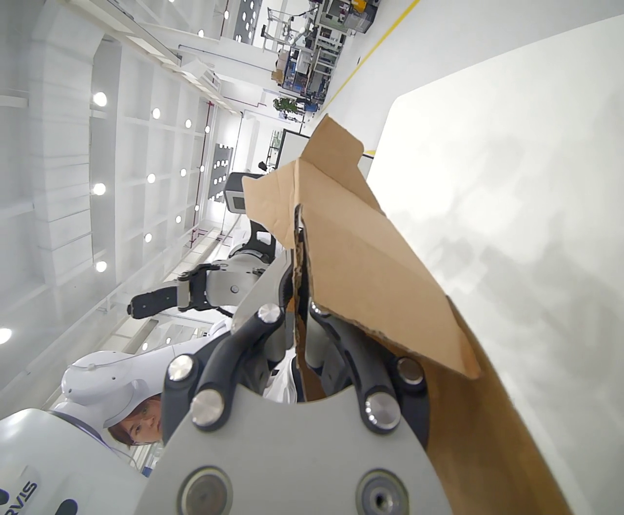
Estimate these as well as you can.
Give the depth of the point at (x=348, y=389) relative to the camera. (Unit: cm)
6 centimeters
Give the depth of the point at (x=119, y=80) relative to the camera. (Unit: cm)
372 centimeters
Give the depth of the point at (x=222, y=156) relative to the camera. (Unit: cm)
643 centimeters
